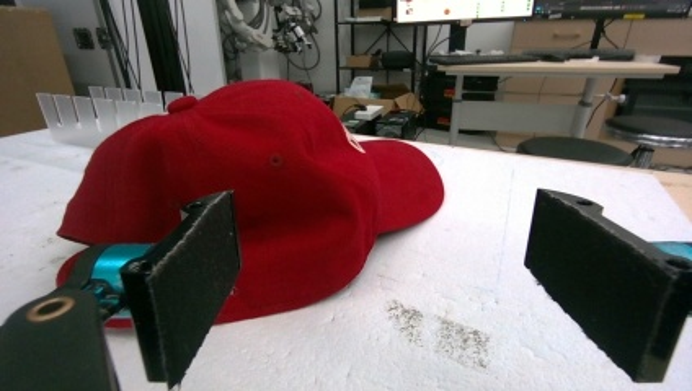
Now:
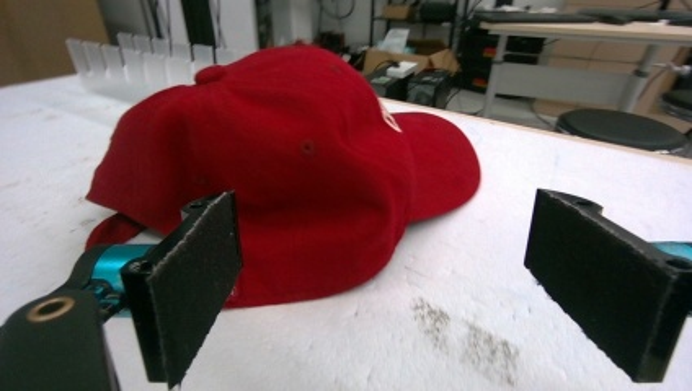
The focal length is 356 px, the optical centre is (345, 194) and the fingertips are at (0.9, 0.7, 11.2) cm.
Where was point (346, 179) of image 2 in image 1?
[314, 188]
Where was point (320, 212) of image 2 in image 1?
[292, 223]
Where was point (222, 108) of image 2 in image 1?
[195, 130]
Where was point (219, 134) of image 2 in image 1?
[192, 152]
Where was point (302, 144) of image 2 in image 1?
[271, 158]
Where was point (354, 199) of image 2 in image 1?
[323, 207]
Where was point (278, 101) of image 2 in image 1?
[247, 119]
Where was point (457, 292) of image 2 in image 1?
[428, 292]
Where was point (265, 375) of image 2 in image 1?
[244, 383]
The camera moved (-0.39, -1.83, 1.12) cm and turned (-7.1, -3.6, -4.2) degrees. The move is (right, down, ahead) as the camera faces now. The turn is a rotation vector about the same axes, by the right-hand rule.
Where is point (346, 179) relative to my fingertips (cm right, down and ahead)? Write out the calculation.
Match in image 1: (314, 188)
Lens distortion: small
With the camera's turn undone = (314, 188) rotated by (7.1, 3.6, 4.2) degrees = (338, 142)
Disparity in y = 142 − 179 = -37 px
Pixels from centre = 142 − 194 = -52 px
Depth = (focal length × move down − pixels from centre × move ahead) / disparity = (356 × (-1.83) − (-52) × 1.12) / (-37) = (-651.48 − (-58.24)) / (-37) = -593.24 / (-37) = 16.0 cm
Right of the camera = (x − centre x) × depth / focal length = (346 − 345) × 16.0 / 356 = 0.0 cm
Down from the camera = (y − centre y) × depth / focal length = (179 − 194) × 16.0 / 356 = -0.7 cm
Offset = (right, down, depth) − fingertips = (0.0, -0.7, 16.0) − (0.9, 0.7, 11.2) = (-0.9, -1.4, 4.8) cm
Between the fingers? no
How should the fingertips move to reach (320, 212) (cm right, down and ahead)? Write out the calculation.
Match in image 1: (292, 223)
Lens distortion: small
With the camera's turn undone = (292, 223) rotated by (7.1, 3.6, 4.2) degrees = (314, 176)
Disparity in y = 176 − 212 = -36 px
Pixels from centre = 176 − 194 = -18 px
Depth = (focal length × move down − pixels from centre × move ahead) / disparity = (356 × (-1.83) − (-18) × 1.12) / (-36) = (-651.48 − (-20.16)) / (-36) = -631.32 / (-36) = 17.5 cm
Right of the camera = (x − centre x) × depth / focal length = (320 − 345) × 17.5 / 356 = -1.2 cm
Down from the camera = (y − centre y) × depth / focal length = (212 − 194) × 17.5 / 356 = 0.9 cm
Offset = (right, down, depth) − fingertips = (-1.2, 0.9, 17.5) − (0.9, 0.7, 11.2) = (-2.1, 0.2, 6.3) cm
Between the fingers? no
